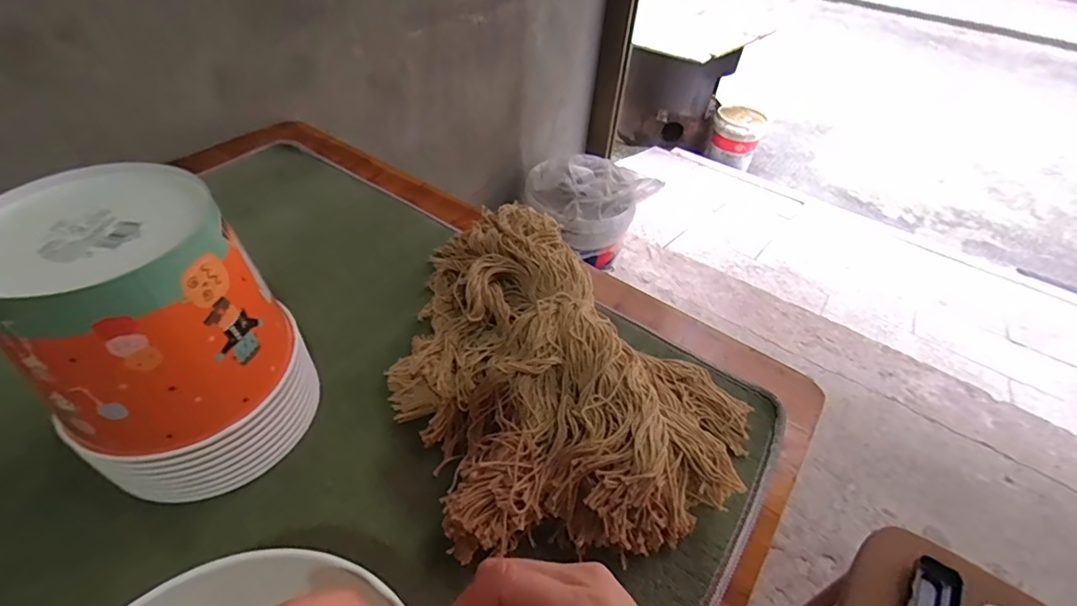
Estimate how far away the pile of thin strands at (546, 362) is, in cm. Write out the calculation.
Endpoints: (391, 407), (751, 407)
Physical span ≈ 32.4 cm
Span in pixels = 751 − 391 = 360 px
Focal length ≈ 510 px
Distance from the camera = focal length × physical span / span in pixels = 510 × 32.4 / 360 = 45.9 cm
